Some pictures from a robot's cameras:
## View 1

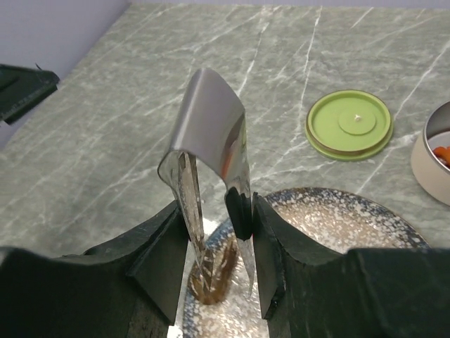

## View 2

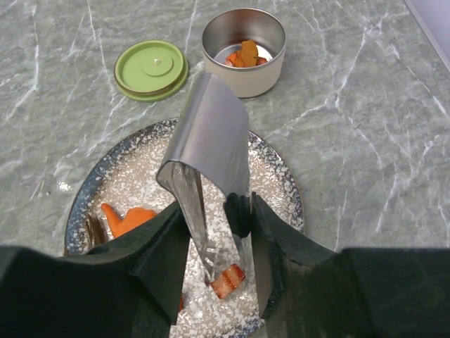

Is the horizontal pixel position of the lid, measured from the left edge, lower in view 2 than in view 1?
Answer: yes
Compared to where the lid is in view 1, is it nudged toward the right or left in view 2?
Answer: left
